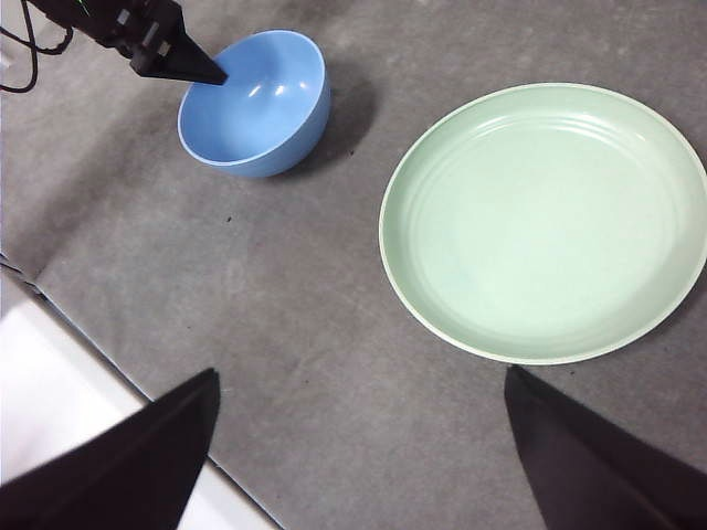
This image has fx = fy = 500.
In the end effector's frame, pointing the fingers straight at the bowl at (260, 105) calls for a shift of 10 cm to the left and 4 cm up.
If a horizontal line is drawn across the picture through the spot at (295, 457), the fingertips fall above it.
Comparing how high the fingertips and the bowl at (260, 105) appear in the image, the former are lower.
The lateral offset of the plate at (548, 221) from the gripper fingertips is 12 cm to the right.
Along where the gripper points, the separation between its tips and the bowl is 39 cm.
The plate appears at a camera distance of 34 cm.
